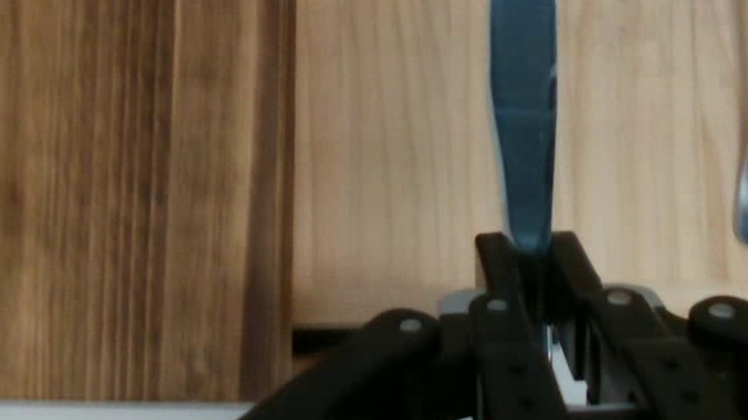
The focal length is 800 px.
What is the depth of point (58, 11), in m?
0.358
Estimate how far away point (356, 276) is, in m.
0.416
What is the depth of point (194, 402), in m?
0.314
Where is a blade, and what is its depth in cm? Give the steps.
Location: (523, 4)
Opposite edges: (490, 59), (555, 59)
Apparent size = 555 − 490 = 65 px
Actual size ≈ 1.4 cm
Distance = focal length × actual size ÷ apparent size = 800 × 1.4 ÷ 65 = 17.2 cm
